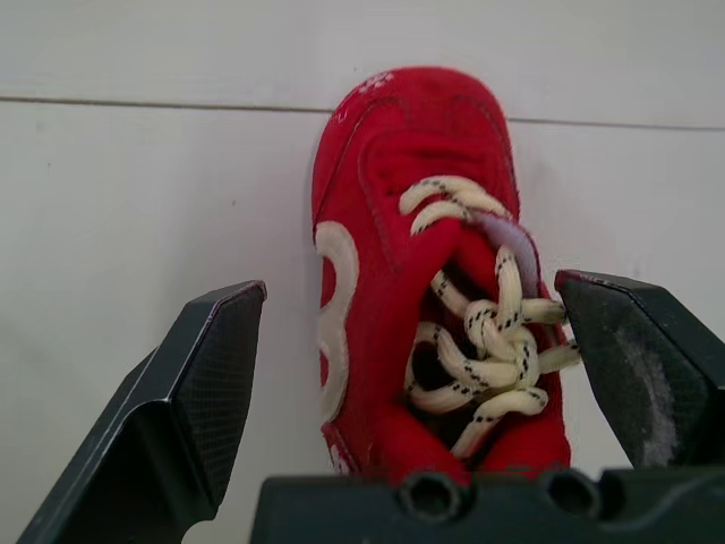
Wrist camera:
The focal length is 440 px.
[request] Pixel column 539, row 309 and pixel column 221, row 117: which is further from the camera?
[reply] pixel column 221, row 117
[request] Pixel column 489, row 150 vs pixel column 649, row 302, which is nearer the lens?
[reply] pixel column 649, row 302
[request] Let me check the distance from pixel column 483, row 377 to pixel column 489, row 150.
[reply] about 7.6 cm
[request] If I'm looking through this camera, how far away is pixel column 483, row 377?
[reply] about 9.1 cm
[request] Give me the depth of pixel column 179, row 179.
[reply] about 15.5 cm
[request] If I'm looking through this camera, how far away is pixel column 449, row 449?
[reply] about 9.2 cm
